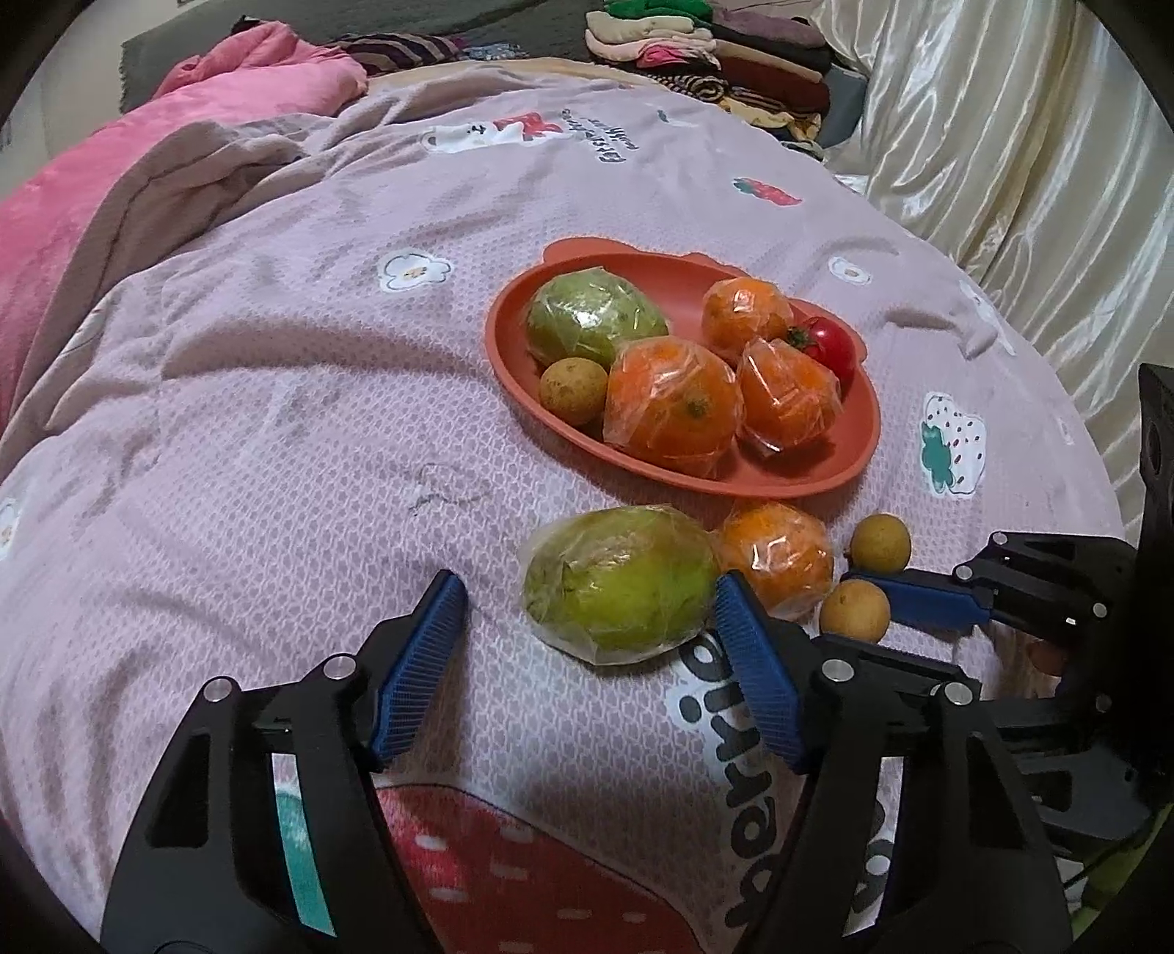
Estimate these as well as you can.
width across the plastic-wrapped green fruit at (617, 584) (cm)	4.8
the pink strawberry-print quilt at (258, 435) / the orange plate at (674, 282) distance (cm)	18.9
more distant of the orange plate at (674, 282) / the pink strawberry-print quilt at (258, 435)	orange plate
